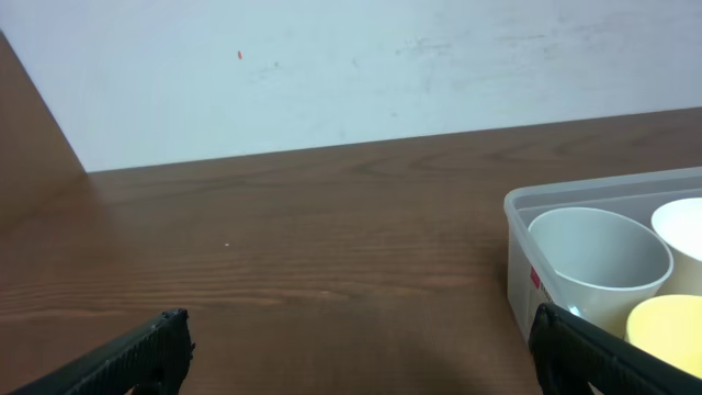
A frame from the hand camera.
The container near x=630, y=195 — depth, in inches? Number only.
10.3
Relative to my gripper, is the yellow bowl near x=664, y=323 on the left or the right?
right
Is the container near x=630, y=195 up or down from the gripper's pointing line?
down
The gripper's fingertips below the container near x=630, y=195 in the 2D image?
yes
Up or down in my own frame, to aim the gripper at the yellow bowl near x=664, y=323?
down
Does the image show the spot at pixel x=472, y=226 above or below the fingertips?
above
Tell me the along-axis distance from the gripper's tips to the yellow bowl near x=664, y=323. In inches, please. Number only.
2.4
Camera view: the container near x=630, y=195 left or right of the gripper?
right
